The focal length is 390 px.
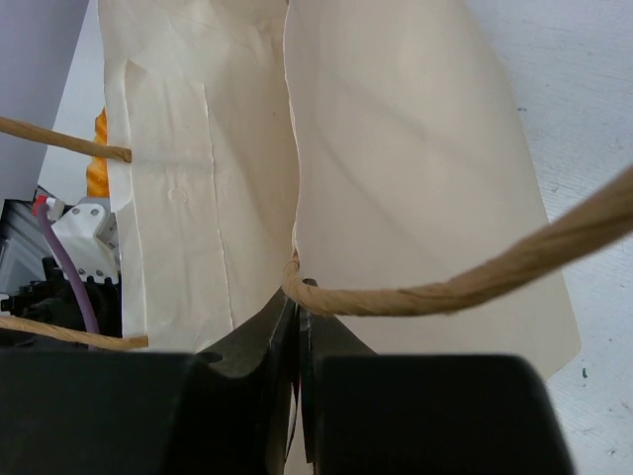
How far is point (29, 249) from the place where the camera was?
0.697 metres

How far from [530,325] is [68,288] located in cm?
39.8

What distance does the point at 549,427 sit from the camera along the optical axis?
0.031 m

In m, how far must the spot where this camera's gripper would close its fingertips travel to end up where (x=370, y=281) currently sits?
0.128

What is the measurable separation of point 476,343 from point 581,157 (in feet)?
0.602

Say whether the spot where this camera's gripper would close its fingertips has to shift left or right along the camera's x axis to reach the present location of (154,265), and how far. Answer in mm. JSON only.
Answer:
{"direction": "left", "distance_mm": 90}

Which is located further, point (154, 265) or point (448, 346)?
point (448, 346)

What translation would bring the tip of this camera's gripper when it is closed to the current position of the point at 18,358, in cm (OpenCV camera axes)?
(-2.0, -0.6, -11.6)

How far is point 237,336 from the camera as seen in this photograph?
3.51 inches

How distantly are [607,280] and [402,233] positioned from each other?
17.9 cm

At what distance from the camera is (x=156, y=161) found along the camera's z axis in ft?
0.755

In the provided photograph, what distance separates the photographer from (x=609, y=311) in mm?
317

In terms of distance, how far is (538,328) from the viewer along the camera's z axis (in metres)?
0.323

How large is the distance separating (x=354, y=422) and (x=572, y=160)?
38.1cm

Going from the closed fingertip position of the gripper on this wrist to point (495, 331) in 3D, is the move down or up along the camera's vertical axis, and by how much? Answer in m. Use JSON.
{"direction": "down", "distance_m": 0.055}

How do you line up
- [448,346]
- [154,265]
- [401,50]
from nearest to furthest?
1. [154,265]
2. [448,346]
3. [401,50]

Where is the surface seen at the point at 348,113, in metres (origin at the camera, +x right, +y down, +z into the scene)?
(0.026, -0.104, 0.310)

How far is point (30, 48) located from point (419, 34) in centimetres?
66.9

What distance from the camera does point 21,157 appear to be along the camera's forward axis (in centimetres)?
70.4

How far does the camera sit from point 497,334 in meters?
0.314

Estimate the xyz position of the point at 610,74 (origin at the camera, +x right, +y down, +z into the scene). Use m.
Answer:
(0.245, -0.141, 0.319)

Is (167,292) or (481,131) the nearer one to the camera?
(167,292)

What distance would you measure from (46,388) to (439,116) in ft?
1.141

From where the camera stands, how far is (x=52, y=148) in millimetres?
672

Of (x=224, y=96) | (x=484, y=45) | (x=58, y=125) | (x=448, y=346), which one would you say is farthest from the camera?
(x=58, y=125)

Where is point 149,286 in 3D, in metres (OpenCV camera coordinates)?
(-0.099, 0.025, 0.228)

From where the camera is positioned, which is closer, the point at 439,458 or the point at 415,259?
the point at 439,458
